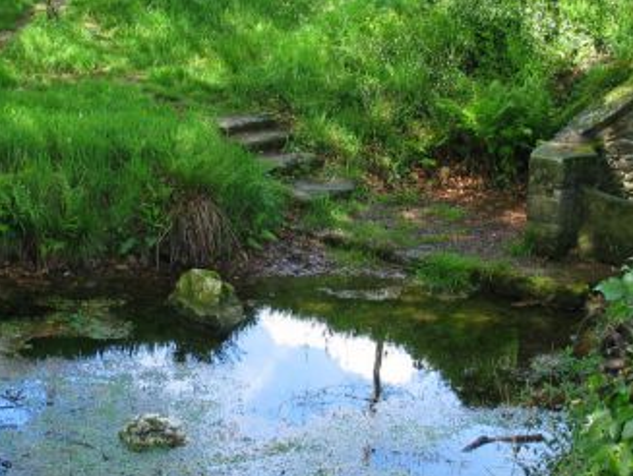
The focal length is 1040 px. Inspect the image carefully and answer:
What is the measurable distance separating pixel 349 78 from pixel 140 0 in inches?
169

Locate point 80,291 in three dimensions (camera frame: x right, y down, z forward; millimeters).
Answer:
(-1966, 440, 8667)

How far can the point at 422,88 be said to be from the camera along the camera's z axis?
12847mm

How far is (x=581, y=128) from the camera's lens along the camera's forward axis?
10.2m

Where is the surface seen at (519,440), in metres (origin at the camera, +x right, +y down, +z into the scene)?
(1.09, 1.08, 5.70)

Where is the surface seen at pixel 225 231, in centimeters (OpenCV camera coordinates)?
(-83, -6, 952)

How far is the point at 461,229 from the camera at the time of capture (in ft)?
34.8

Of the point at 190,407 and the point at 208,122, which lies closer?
the point at 190,407

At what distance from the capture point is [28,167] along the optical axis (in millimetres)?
9178

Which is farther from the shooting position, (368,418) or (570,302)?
(570,302)

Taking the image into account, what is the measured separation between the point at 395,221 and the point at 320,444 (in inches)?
194

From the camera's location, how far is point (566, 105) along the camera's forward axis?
39.9ft

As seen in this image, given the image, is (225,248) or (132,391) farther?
(225,248)

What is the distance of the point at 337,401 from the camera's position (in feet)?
22.3

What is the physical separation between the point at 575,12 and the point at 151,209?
6567 mm

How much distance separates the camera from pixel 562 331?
8.08 m

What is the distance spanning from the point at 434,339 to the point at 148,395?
90.3 inches

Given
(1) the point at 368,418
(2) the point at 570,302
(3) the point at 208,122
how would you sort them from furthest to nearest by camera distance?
(3) the point at 208,122
(2) the point at 570,302
(1) the point at 368,418

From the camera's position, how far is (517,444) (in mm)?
5826

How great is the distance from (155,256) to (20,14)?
7726mm

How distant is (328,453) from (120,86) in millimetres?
8122

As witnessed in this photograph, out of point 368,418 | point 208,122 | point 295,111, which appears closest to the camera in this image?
point 368,418

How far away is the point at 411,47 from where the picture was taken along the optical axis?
13.5 m
